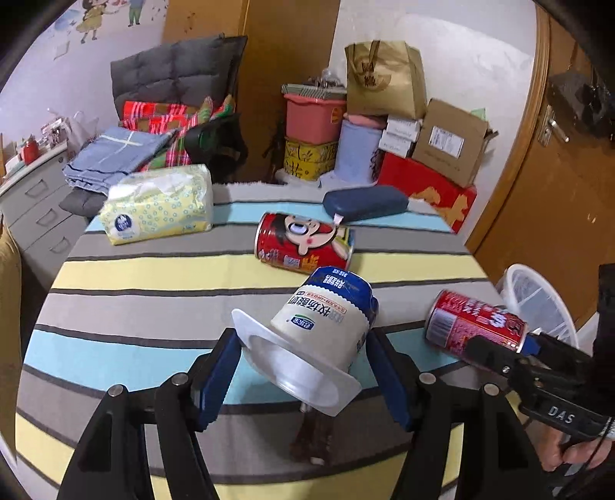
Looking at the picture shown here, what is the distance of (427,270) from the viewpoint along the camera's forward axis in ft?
0.85

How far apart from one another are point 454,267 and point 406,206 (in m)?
0.13

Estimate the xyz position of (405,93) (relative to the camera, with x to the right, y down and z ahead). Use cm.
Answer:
(33.6, -59.0, 57.5)

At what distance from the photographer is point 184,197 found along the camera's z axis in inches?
8.48

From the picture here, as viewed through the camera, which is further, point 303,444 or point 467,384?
point 467,384

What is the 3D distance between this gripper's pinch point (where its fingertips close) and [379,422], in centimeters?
9.0

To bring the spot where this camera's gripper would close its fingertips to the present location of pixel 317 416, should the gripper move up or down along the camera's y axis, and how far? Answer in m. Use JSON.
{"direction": "down", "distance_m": 0.064}

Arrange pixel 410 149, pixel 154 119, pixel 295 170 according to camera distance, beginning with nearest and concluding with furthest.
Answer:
pixel 154 119 → pixel 410 149 → pixel 295 170

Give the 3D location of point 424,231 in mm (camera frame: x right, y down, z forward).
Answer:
(179, -57, 320)

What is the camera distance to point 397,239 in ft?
0.96

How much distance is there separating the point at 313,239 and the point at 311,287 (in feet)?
0.29

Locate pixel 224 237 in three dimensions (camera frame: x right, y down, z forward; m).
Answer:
(-0.088, -0.036, 0.249)

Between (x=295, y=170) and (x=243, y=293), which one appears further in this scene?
(x=295, y=170)

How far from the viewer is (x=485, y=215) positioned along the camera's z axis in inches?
30.20

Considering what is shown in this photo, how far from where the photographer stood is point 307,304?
0.11 m

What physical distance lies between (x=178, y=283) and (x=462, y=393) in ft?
0.73

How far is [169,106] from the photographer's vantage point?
0.50m

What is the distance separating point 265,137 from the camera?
878 mm

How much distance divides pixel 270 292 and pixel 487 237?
1032mm

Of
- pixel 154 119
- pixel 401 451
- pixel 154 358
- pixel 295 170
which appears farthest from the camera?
pixel 295 170

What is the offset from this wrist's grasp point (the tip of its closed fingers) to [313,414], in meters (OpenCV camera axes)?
(0.006, 0.062, 0.007)

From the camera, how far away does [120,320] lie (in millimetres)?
156

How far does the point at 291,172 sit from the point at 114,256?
3.001 ft

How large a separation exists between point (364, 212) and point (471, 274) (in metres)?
0.18

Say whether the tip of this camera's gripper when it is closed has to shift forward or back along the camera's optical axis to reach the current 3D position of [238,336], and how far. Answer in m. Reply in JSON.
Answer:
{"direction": "back", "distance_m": 0.022}

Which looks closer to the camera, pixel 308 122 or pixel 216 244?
pixel 216 244

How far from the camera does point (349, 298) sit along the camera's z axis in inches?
4.39
